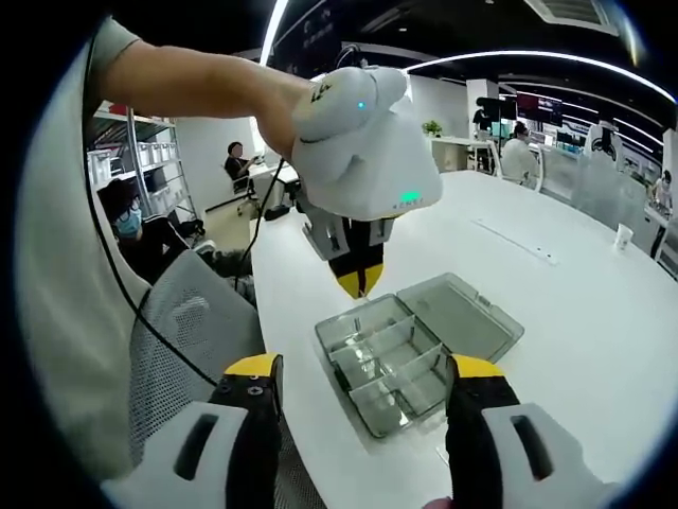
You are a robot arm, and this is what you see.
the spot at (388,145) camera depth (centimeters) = 8.5
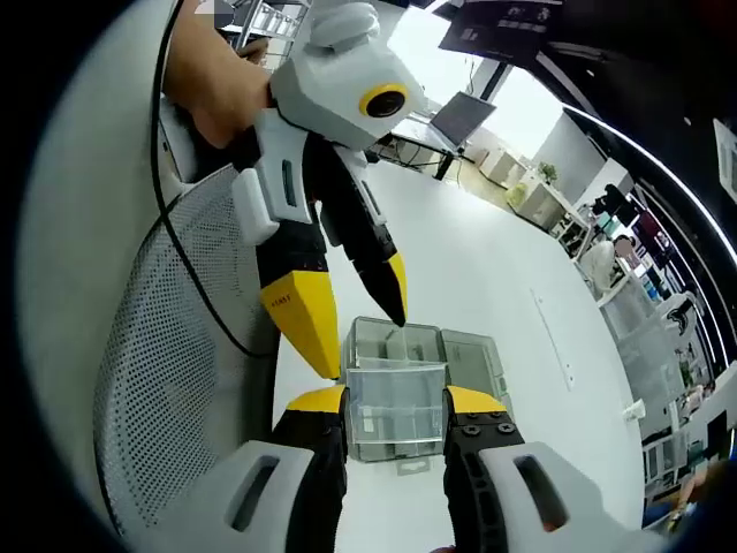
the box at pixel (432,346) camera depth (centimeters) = 31.4
